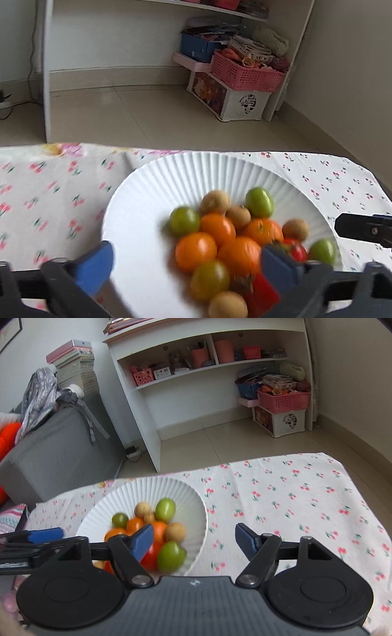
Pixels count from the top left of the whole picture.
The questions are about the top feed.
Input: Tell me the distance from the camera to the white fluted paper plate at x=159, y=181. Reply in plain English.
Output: About 10.1 inches from the camera.
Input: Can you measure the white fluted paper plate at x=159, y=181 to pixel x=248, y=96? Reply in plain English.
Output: About 38.8 inches.
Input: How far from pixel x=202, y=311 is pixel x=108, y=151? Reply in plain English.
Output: Best guess: 8.3 inches.
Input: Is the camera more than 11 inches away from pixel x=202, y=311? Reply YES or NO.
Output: NO
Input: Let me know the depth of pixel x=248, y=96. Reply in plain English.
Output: Looks like 45.8 inches.
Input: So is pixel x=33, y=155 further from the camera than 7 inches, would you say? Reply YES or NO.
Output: YES
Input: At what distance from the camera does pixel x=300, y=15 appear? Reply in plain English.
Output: That's 40.2 inches.
